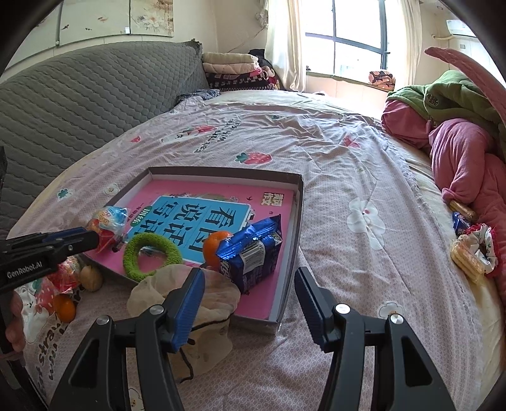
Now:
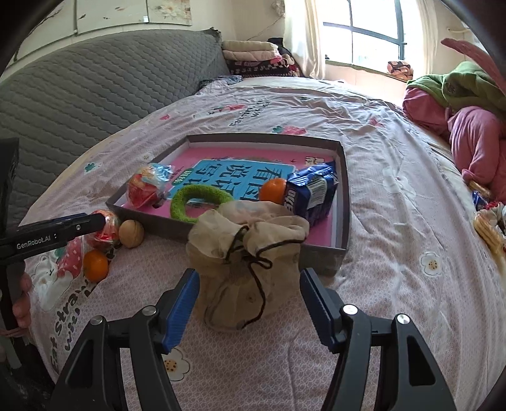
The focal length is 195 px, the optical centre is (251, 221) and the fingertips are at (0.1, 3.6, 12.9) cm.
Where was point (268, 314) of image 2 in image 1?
[203, 372]
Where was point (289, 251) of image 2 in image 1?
[214, 326]
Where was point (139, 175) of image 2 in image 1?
[97, 221]
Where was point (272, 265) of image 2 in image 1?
[195, 343]
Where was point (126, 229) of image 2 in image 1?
[86, 274]
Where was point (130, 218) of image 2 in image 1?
[88, 265]
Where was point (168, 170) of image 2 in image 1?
[124, 214]
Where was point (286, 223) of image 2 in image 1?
[210, 301]
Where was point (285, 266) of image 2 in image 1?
[212, 340]
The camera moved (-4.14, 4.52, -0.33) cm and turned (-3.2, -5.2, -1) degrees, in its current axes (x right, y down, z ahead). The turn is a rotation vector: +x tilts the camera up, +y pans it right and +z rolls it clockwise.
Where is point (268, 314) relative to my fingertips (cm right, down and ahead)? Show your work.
Same point in image 1: (203, 372)
Lens distortion: too large to triangulate
Estimated depth ≈ 13.5 cm
Right of the camera ≈ 1.3 cm
Down from the camera ≈ 7.0 cm
Offset = (right, down, depth) - fingertips = (1.3, 7.0, 13.5) - (0.1, 3.6, 12.9) = (1.2, 3.4, 0.6) cm
If I closed now, would that point be between the fingertips? no
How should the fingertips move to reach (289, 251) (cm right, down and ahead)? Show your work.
Same point in image 1: (214, 326)
Lens distortion: too large to triangulate
Estimated depth ≈ 12.0 cm
Right of the camera = (x - centre x) * depth / focal length = (289 - 251) * 12.0 / 195 = 2.3 cm
Down from the camera = (y - centre y) * depth / focal length = (251 - 221) * 12.0 / 195 = 1.8 cm
Offset = (right, down, depth) - fingertips = (2.3, 1.8, 12.0) - (0.1, 3.6, 12.9) = (2.2, -1.8, -0.9) cm
If I closed now, would that point be between the fingertips? no
